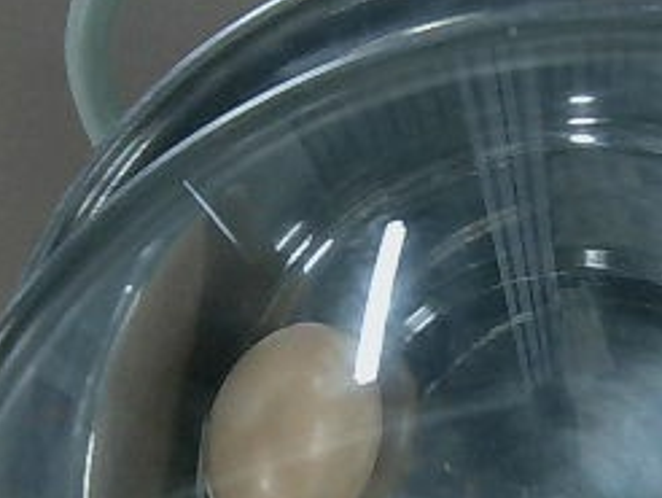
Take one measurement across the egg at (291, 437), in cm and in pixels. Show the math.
Real span ≈ 3.6 cm
Edge pixels: (205, 437), (380, 437)
Span in pixels = 380 − 205 = 175 px
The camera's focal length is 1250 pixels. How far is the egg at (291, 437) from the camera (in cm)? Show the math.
Depth = focal length × real span / span in pixels = 1250 × 3.6 / 175 = 25.7 cm
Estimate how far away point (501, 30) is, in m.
0.20
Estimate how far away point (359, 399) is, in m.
0.26
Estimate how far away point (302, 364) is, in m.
0.25
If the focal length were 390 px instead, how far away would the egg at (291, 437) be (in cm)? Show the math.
Depth = focal length × real span / span in pixels = 390 × 3.6 / 175 = 8.0 cm
